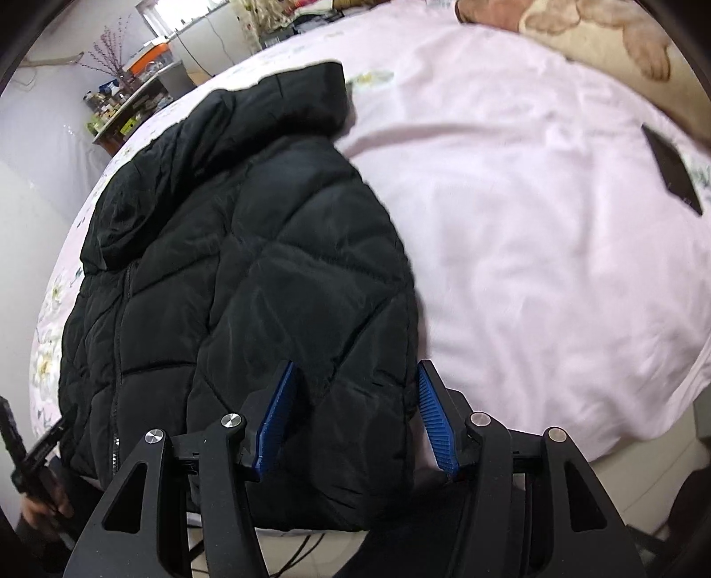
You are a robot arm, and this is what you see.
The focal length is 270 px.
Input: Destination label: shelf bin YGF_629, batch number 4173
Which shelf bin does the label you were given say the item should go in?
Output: Shelf bin YGF_629
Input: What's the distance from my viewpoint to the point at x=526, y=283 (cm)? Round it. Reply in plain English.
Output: I'd estimate 13 centimetres.
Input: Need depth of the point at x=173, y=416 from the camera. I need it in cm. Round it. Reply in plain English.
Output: The camera is 13 centimetres from the point at x=173, y=416.
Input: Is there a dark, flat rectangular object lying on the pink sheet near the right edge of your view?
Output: Yes, a dark rectangular object is lying there.
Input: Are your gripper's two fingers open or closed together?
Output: They are open, with a gap between them.
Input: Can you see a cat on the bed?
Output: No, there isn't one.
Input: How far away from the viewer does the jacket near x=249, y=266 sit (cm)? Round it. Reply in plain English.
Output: The jacket near x=249, y=266 sits about 16 centimetres away.
